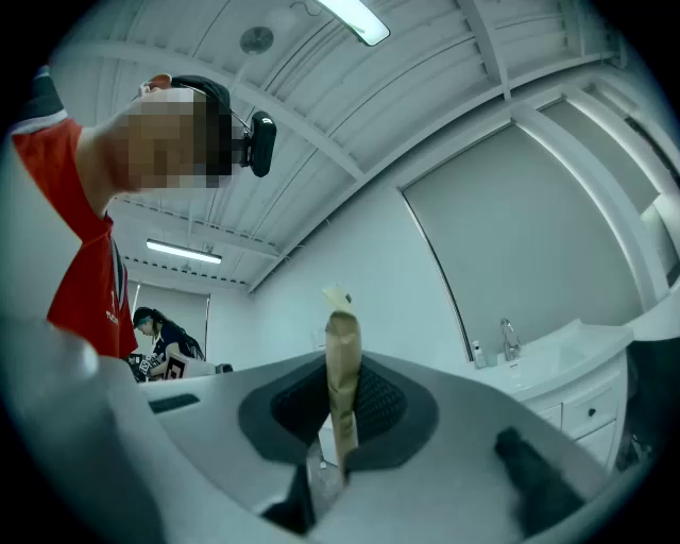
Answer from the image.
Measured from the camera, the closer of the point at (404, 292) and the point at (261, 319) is the point at (404, 292).
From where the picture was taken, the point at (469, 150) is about 113 cm away.
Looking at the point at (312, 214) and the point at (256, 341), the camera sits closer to the point at (312, 214).
